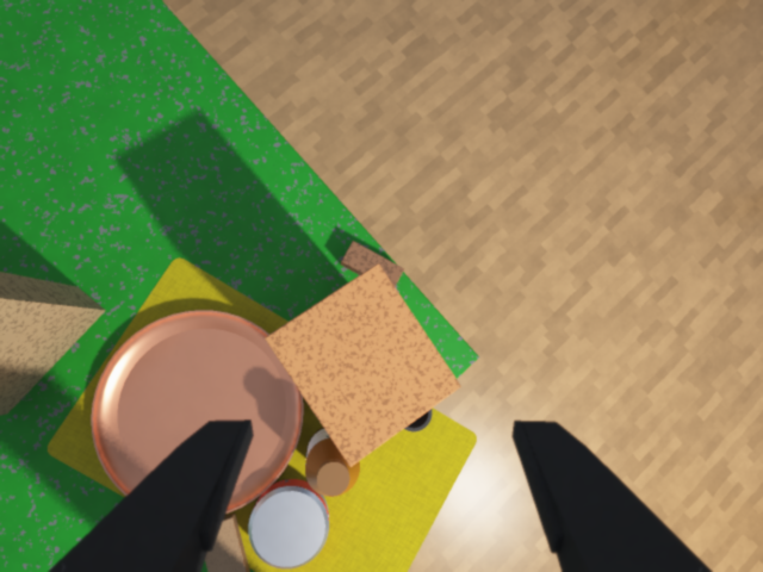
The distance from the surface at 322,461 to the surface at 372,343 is 7.1 in.
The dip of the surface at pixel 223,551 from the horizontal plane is 0 deg.
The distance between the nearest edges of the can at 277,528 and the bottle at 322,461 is 0.6 in.
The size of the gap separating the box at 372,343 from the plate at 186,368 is 0.5 in.
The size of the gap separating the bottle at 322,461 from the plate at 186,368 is 0.5 in.
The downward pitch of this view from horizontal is 81 deg.
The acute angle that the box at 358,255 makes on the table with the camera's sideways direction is 28 deg.
